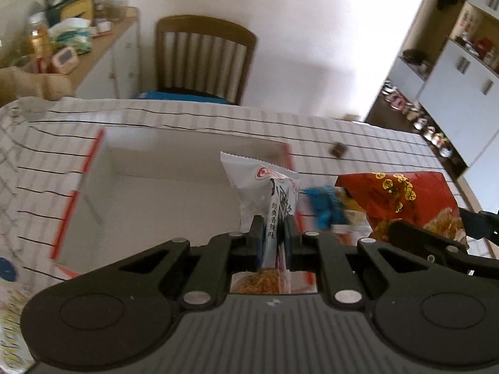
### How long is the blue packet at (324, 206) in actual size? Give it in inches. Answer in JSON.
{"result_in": 2.7}

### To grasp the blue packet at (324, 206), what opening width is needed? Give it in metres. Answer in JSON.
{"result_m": 0.048}

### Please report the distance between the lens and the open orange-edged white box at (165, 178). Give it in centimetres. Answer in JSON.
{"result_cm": 38.1}

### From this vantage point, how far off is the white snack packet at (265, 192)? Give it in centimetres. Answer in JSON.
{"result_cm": 14.1}

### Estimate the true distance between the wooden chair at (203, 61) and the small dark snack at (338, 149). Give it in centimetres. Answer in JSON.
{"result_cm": 77.1}

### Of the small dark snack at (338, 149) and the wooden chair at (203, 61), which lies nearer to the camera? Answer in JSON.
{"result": "small dark snack"}

